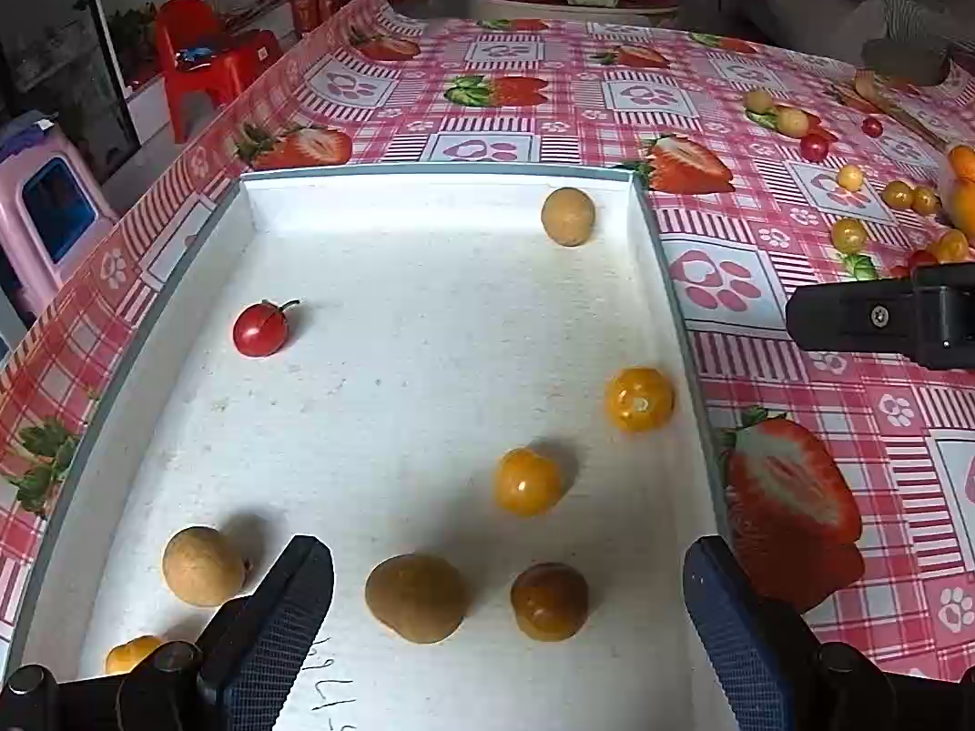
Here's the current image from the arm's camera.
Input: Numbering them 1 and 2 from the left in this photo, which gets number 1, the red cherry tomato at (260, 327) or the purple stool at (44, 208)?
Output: the purple stool
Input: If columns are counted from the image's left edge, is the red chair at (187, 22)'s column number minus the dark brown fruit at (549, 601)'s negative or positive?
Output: negative
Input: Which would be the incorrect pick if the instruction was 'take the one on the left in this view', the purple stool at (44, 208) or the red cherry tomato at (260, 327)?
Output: the red cherry tomato
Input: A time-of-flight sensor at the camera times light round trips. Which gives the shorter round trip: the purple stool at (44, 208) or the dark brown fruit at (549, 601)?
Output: the dark brown fruit
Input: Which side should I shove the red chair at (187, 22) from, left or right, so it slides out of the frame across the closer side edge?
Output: right
